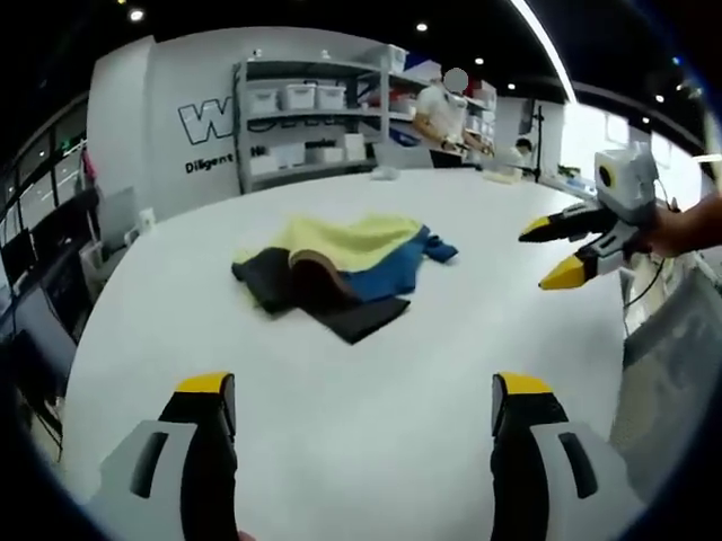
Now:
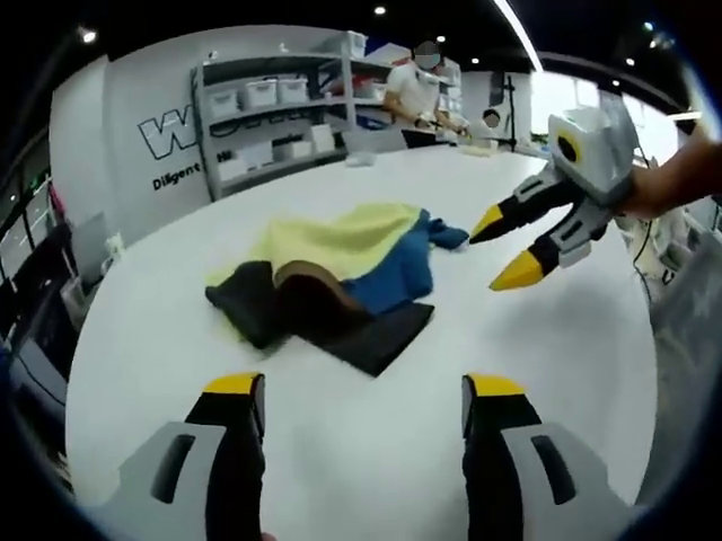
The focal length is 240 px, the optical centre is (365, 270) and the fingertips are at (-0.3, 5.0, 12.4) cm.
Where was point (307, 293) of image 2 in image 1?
[312, 276]
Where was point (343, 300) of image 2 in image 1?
[339, 285]
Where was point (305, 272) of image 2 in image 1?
[312, 258]
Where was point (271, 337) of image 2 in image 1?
[280, 306]
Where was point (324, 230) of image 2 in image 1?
[337, 231]
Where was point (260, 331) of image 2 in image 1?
[272, 300]
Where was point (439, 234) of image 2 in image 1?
[433, 249]
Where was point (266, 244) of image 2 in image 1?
[288, 235]
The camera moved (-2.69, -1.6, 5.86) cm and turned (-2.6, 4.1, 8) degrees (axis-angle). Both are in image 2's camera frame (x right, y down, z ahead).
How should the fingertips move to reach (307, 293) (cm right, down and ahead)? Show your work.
Same point in image 1: (312, 276)
Lens distortion: small
With the camera's turn undone = (312, 276) rotated by (2.6, -4.1, -8) degrees = (294, 274)
Disparity in y = 274 - 293 = -19 px
Pixels from centre = 274 - 270 = 4 px
Depth = (focal length × move down - pixels from centre × move ahead) / disparity = (240 × (-1.6) - 4 × 5.86) / (-19) = (-384 - 23.44) / (-19) = -407.44 / (-19) = 21.4 cm
Right of the camera = (x - centre x) × depth / focal length = (307 - 365) × 21.4 / 240 = -5.2 cm
Down from the camera = (y - centre y) × depth / focal length = (293 - 270) × 21.4 / 240 = 2.1 cm
Offset = (right, down, depth) - fingertips = (-5.2, 2.1, 21.4) - (-0.3, 5.0, 12.4) = (-4.9, -2.9, 9.0) cm
Is that point where the fingertips would close? no
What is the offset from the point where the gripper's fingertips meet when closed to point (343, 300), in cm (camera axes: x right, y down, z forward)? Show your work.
Same point in image 1: (339, 285)
Lens distortion: small
With the camera's turn undone = (339, 285) rotated by (2.6, -4.1, -8) degrees = (323, 279)
Disparity in y = 279 - 300 = -21 px
Pixels from centre = 279 - 270 = 9 px
Depth = (focal length × move down - pixels from centre × move ahead) / disparity = (240 × (-1.6) - 9 × 5.86) / (-21) = (-384 - 52.74) / (-21) = -436.74 / (-21) = 20.8 cm
Right of the camera = (x - centre x) × depth / focal length = (343 - 365) × 20.8 / 240 = -1.9 cm
Down from the camera = (y - centre y) × depth / focal length = (300 - 270) × 20.8 / 240 = 2.6 cm
Offset = (right, down, depth) - fingertips = (-1.9, 2.6, 20.8) - (-0.3, 5.0, 12.4) = (-1.6, -2.4, 8.4) cm
Is that point where the fingertips would close? no
